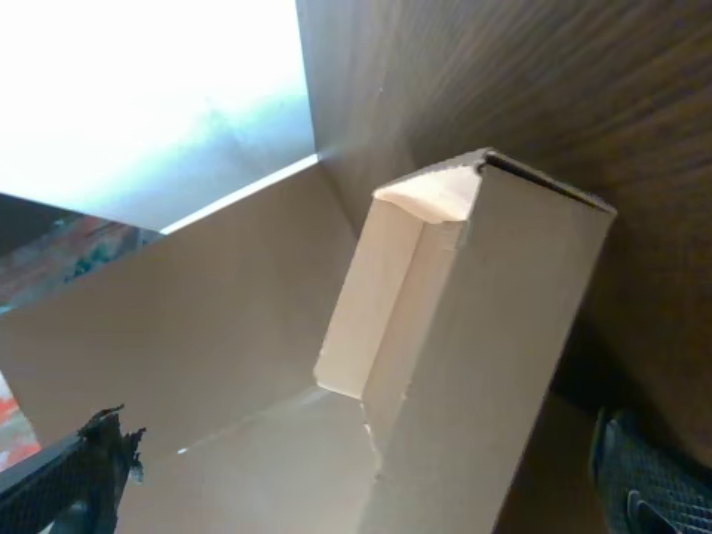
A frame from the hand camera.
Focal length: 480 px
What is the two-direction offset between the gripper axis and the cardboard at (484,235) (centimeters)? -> 3.1 cm right, 2.7 cm up
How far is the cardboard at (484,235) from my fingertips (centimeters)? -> about 6.0 cm
